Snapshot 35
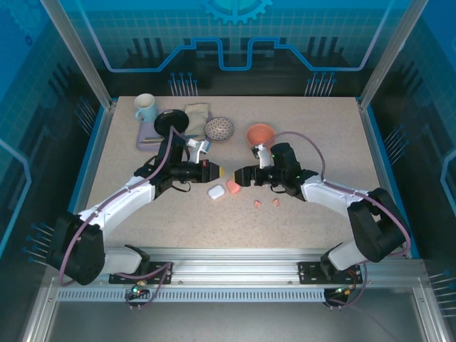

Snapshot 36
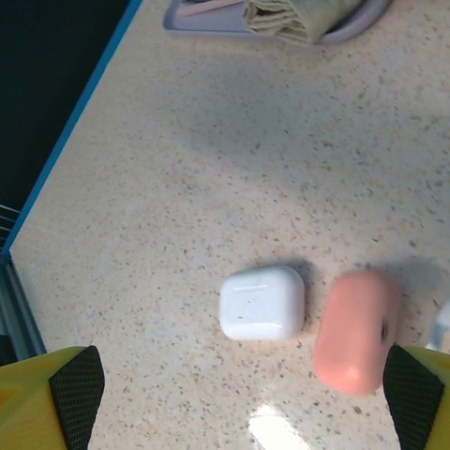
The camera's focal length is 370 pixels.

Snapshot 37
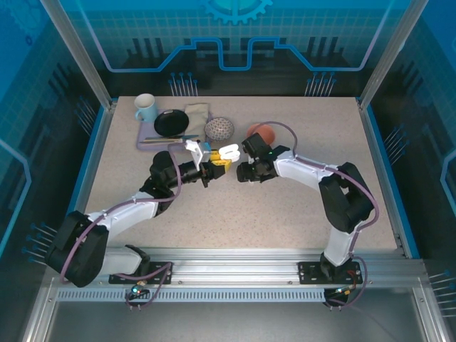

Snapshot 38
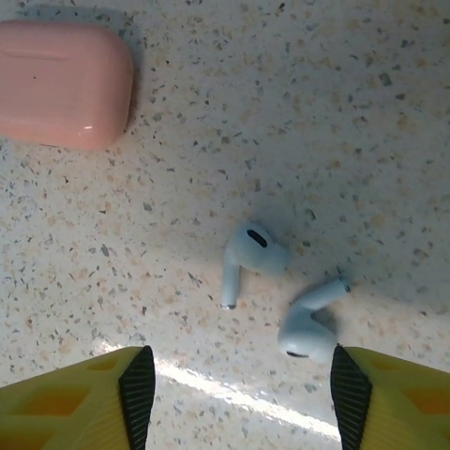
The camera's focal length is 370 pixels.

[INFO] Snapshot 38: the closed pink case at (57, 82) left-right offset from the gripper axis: 2.6 inches left
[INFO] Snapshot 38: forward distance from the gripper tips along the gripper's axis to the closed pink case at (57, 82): 2.7 inches
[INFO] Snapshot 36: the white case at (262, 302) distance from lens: 8.6 inches
